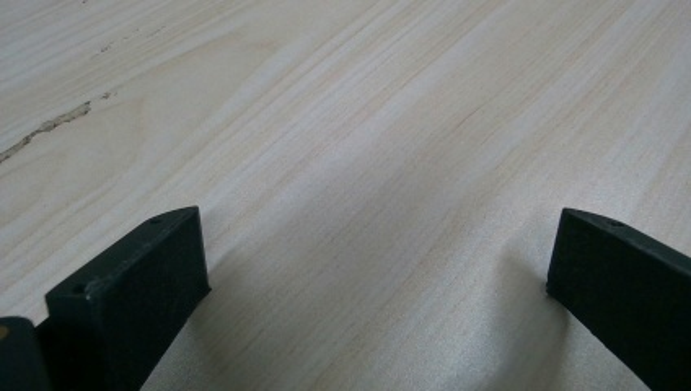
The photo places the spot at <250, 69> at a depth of 13.3cm.
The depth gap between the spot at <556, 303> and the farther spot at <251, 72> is 3.7cm.
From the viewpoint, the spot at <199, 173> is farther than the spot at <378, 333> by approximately 2.1cm.
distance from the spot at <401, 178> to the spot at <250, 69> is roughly 7.1cm
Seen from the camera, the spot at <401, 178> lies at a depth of 11.3cm.
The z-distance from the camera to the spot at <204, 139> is 11.9cm.
